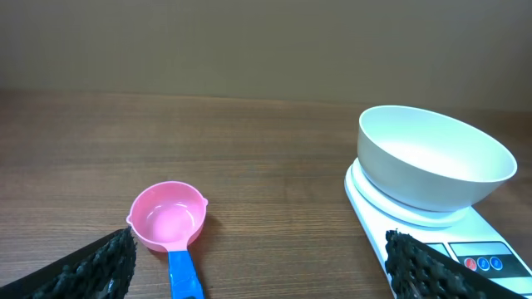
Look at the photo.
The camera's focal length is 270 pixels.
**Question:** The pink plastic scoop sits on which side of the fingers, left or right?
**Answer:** Pretty sure it's left.

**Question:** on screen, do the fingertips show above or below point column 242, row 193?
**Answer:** In the picture, the fingertips are below point column 242, row 193.

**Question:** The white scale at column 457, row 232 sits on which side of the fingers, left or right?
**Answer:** Pretty sure it's right.

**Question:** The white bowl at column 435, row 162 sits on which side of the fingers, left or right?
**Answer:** Pretty sure it's right.

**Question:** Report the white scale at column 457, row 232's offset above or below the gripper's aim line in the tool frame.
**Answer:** Move 143 mm down.

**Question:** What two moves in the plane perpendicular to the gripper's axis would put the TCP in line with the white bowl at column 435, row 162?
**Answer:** Go 235 mm right and 107 mm down.

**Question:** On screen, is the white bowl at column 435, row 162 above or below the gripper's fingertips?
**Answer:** In the image, the white bowl at column 435, row 162 is above the gripper's fingertips.

